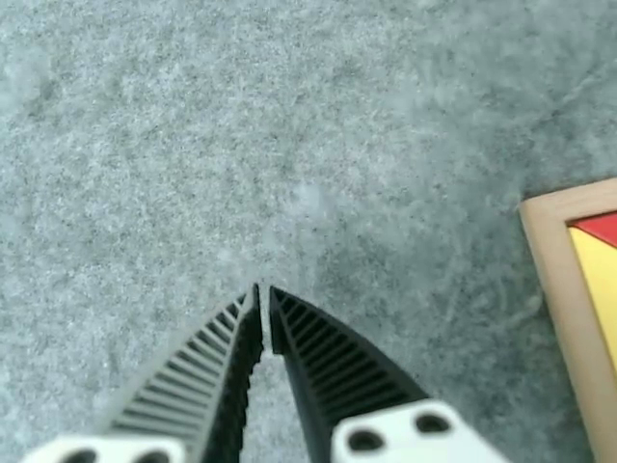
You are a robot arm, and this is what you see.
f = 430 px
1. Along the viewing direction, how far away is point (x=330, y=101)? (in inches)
6.4 inches
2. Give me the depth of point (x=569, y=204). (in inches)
5.4 inches
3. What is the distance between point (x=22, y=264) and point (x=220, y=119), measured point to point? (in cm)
10.3 centimetres
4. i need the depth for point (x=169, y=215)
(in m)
0.172 metres
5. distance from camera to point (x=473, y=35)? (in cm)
15.4 centimetres
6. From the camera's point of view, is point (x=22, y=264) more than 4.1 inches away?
yes
